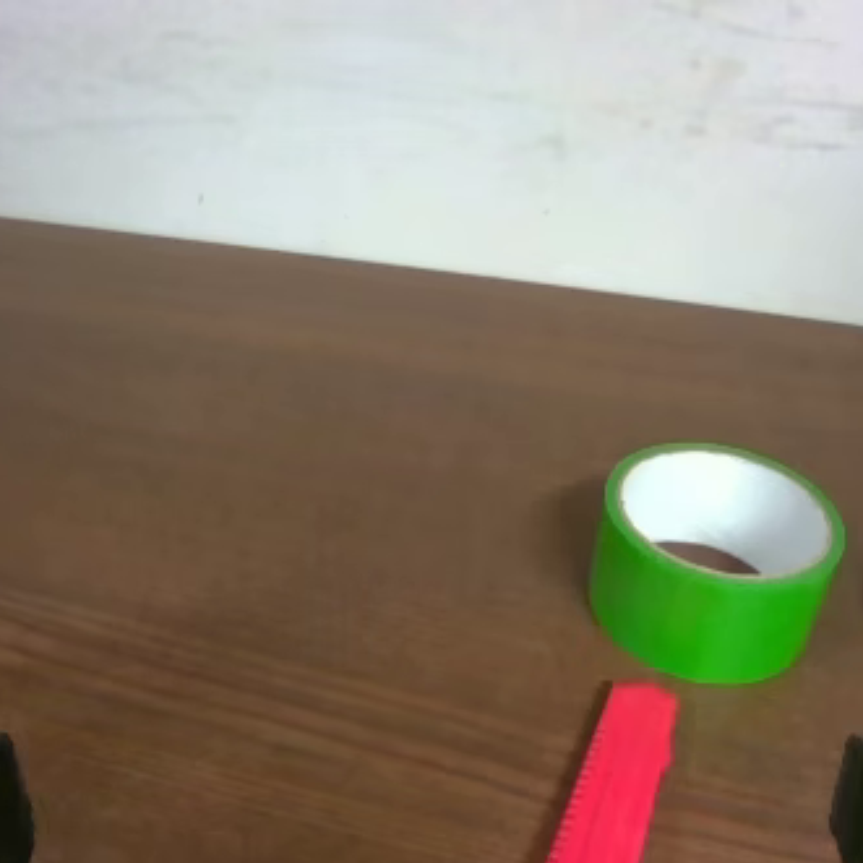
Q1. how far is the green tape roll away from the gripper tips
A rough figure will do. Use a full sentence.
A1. The gap from the gripper tips to the green tape roll is around 9 inches.

